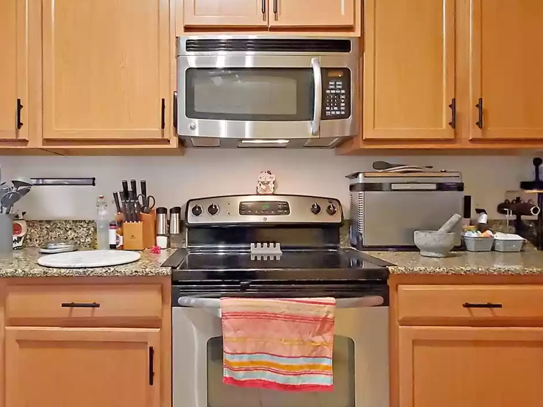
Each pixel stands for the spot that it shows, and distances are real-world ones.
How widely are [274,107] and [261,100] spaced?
0.06 meters

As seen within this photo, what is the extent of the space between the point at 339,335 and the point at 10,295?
1129mm

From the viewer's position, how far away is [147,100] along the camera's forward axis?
178cm

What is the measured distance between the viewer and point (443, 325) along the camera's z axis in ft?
5.15

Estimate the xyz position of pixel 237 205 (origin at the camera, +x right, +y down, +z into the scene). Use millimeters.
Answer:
(-158, 10, 2019)

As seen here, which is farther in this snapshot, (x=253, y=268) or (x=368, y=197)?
(x=368, y=197)

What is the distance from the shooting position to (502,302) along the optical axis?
5.14 ft

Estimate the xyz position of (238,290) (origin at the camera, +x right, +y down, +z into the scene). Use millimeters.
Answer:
(-114, 299, 1542)

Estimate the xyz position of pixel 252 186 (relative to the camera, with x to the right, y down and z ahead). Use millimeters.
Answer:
(-93, -84, 2147)

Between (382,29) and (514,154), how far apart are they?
0.90 meters

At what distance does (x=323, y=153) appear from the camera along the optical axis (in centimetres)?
217

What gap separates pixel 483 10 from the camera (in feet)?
6.02

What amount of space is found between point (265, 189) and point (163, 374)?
0.95 meters

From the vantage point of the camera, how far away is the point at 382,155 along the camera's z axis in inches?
85.0

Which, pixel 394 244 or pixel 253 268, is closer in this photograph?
pixel 253 268

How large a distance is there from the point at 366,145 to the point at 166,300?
998 mm

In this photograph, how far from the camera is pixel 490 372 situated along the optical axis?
5.16 ft

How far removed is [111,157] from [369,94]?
121 cm

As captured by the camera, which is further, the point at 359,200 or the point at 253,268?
the point at 359,200

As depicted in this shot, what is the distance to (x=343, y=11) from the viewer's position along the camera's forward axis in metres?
1.79

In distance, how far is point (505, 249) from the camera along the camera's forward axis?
191cm
